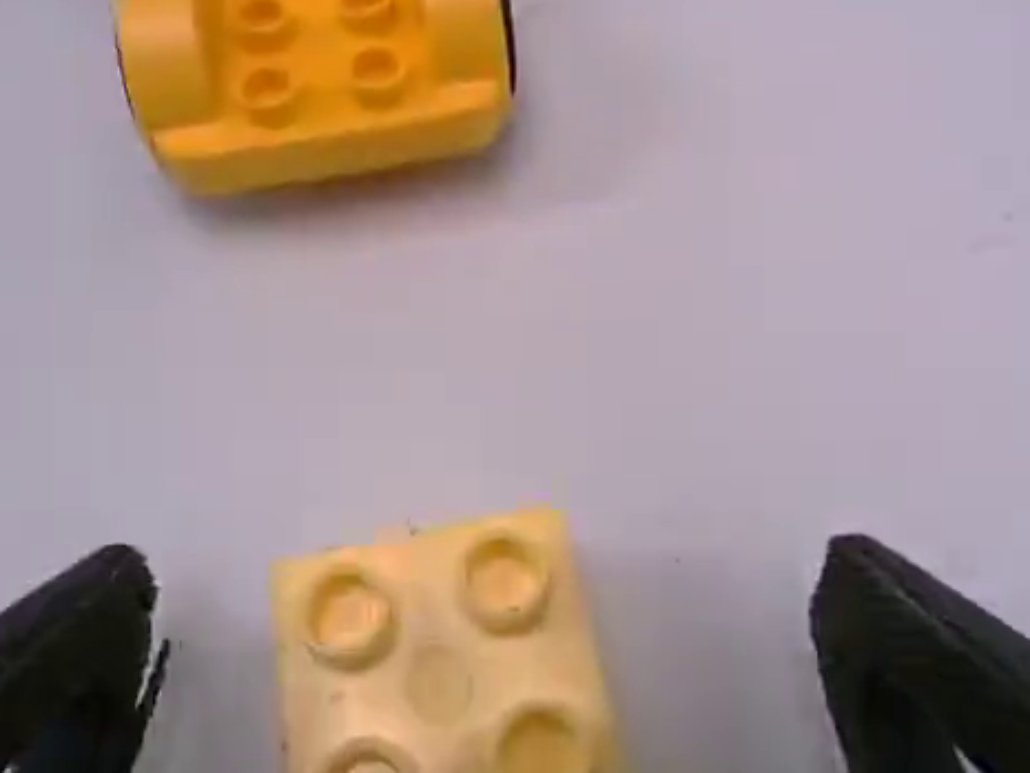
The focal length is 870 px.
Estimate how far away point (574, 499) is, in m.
0.119
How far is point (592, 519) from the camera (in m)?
0.118
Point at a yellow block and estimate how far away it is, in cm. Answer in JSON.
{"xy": [439, 658], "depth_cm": 8.8}
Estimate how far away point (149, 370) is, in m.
0.132
